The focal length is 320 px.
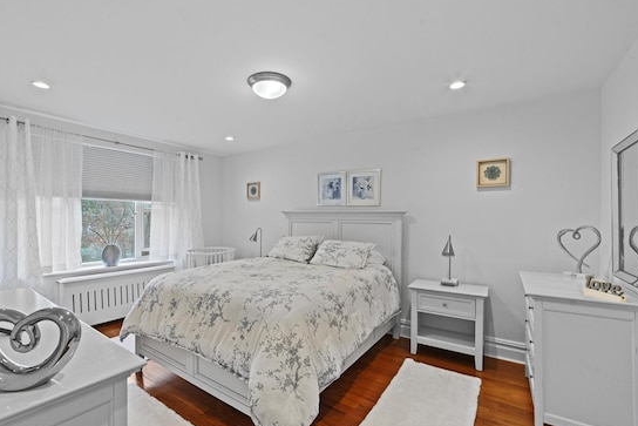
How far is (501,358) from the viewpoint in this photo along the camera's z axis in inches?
119

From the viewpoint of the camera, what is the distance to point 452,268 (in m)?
3.28

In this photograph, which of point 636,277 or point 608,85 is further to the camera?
point 608,85

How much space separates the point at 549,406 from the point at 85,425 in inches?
90.4

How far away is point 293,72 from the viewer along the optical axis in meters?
2.35

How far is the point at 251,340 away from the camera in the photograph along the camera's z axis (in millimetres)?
1839

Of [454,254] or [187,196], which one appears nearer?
[454,254]

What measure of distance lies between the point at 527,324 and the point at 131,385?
10.2 ft

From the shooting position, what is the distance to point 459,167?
3.28m

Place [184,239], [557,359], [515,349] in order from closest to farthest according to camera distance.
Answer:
[557,359], [515,349], [184,239]

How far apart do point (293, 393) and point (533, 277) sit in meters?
1.99

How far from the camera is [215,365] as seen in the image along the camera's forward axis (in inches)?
78.6

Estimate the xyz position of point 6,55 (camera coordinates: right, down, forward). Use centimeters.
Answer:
(-206, -103, 198)

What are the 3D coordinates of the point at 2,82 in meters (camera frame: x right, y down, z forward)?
(-2.50, -1.02, 2.37)

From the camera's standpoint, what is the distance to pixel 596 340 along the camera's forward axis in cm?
179

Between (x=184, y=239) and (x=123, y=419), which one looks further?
(x=184, y=239)

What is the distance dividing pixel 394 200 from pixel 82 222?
3.66 meters

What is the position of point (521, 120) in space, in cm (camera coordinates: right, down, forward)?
(180, -82, 301)

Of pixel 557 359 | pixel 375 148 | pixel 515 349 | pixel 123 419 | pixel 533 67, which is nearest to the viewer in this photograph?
pixel 123 419

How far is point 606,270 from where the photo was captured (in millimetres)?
2505

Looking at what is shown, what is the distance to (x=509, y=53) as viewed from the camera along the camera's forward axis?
2167 mm

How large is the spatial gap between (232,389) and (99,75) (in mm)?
2419

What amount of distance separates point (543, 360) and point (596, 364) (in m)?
0.23
